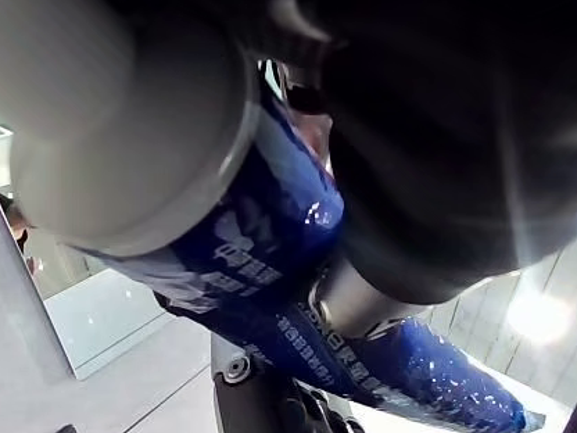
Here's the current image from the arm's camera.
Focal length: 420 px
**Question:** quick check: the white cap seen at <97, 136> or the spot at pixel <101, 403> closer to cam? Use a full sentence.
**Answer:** For the white cap seen at <97, 136> versus the spot at pixel <101, 403>, closer to the camera is the white cap seen at <97, 136>.

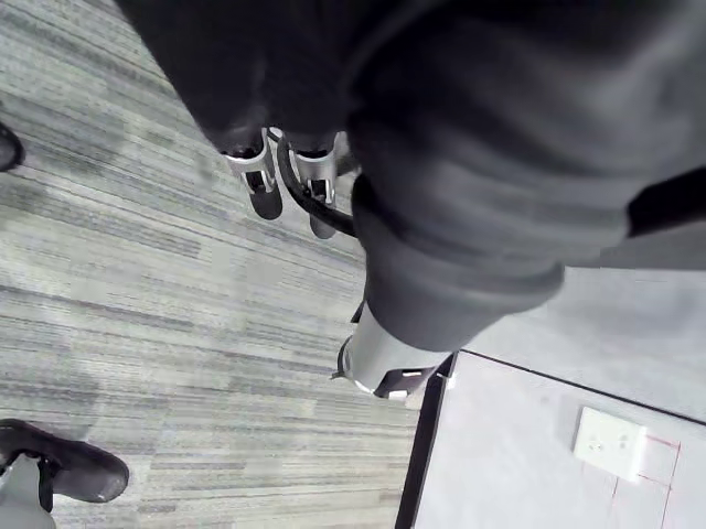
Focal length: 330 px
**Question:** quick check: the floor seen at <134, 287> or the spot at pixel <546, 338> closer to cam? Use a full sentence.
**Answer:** For the floor seen at <134, 287> versus the spot at pixel <546, 338>, closer to the camera is the floor seen at <134, 287>.

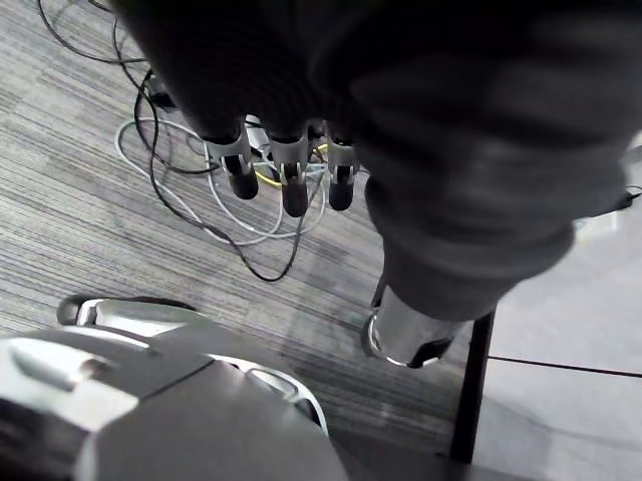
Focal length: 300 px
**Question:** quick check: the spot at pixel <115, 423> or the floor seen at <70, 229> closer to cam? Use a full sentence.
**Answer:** For the spot at pixel <115, 423> versus the floor seen at <70, 229>, closer to the camera is the spot at pixel <115, 423>.

